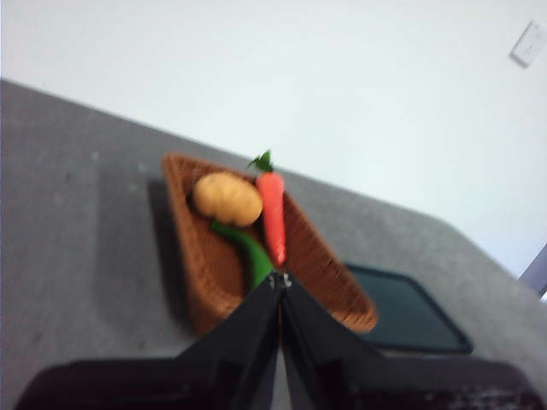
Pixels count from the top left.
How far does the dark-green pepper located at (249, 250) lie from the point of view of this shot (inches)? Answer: Depth: 17.5 in.
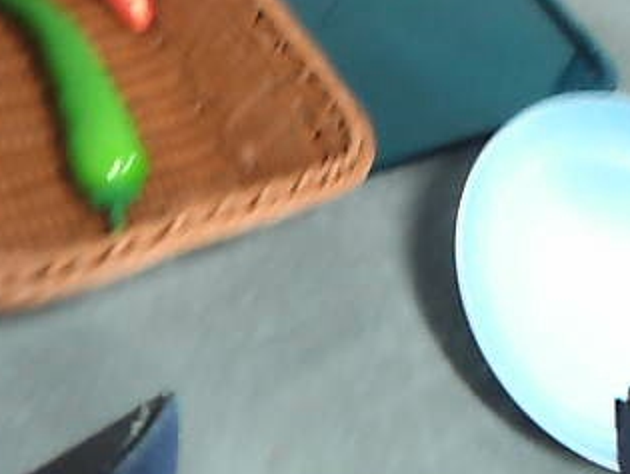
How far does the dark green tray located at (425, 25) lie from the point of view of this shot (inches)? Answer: Depth: 21.9 in.
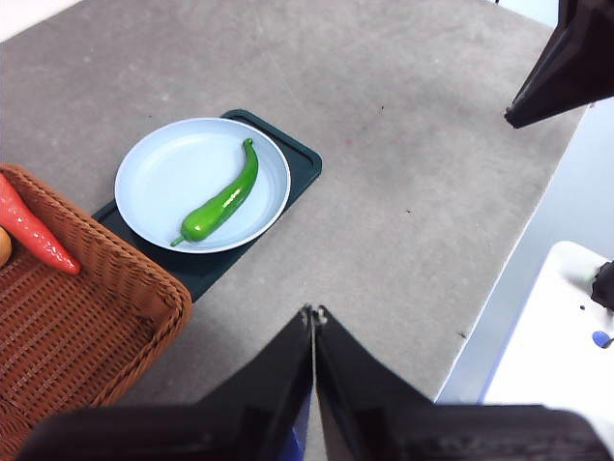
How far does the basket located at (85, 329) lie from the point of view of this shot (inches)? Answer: Depth: 17.0 in.
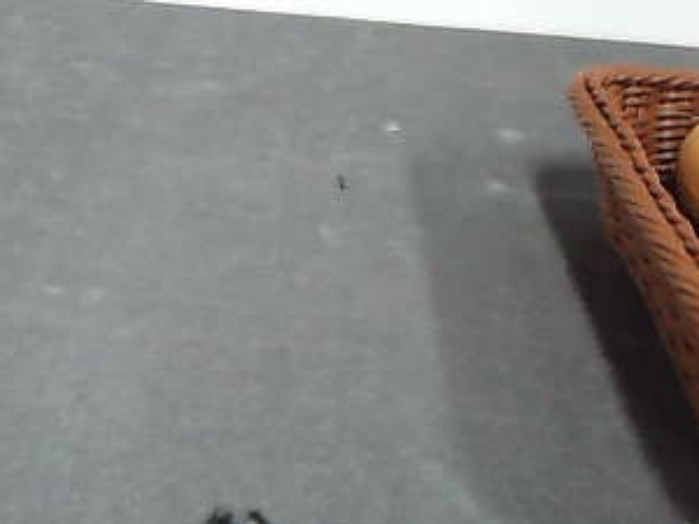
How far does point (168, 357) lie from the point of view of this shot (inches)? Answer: Depth: 14.1 in.
